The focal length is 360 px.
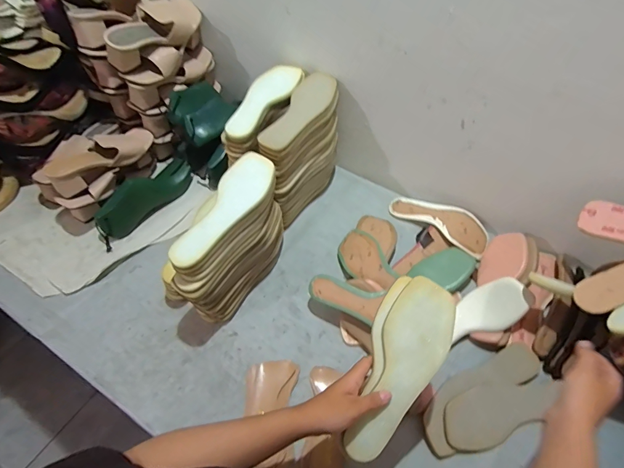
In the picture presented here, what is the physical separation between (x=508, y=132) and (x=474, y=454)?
54.6 centimetres

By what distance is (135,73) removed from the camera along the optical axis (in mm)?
781

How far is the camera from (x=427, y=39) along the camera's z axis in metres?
0.60

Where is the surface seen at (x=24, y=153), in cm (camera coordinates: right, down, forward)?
(-65.1, -18.4, 82.9)

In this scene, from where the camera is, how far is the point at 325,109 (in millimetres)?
724

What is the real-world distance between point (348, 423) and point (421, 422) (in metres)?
0.23

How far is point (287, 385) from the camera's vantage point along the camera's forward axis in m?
0.62

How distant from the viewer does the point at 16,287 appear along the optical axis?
0.72 metres

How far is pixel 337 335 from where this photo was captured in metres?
0.69

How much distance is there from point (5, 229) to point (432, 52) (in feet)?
3.06

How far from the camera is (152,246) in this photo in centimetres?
79.1

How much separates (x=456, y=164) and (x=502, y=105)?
0.474 feet

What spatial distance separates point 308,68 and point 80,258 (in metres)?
0.64

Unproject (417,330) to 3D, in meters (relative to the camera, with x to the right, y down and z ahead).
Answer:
(0.134, 0.122, 0.459)

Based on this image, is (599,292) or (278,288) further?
(278,288)

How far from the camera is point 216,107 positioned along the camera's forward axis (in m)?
0.85

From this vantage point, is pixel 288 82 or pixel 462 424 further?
pixel 288 82

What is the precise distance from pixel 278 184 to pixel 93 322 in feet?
1.42

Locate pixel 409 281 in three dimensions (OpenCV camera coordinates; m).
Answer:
(0.129, 0.062, 0.477)

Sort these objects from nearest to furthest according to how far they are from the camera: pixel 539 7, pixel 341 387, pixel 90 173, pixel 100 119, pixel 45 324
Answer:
pixel 341 387, pixel 539 7, pixel 45 324, pixel 90 173, pixel 100 119

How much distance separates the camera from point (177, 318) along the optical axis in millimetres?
702

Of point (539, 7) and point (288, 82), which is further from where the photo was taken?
point (288, 82)

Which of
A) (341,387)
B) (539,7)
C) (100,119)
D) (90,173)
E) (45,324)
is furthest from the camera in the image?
(100,119)
